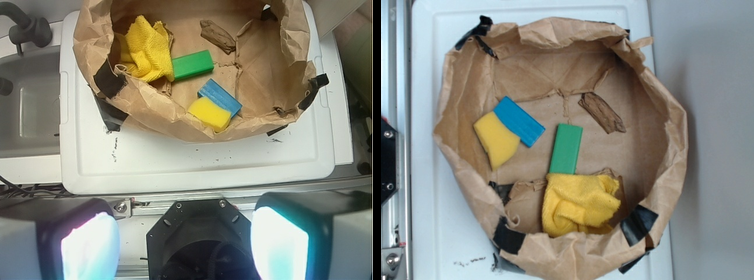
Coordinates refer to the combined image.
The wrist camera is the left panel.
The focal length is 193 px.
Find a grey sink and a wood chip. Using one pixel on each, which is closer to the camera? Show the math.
Grey sink: at (30, 111), depth ~ 37.9 cm
Wood chip: at (217, 34), depth ~ 28.0 cm
Comparison: 28.0 < 37.9
Closer to the camera: wood chip
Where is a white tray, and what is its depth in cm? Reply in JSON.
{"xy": [192, 161], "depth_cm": 28.4}
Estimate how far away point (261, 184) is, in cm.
28.1
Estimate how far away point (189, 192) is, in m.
0.282
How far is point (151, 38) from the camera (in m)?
0.244
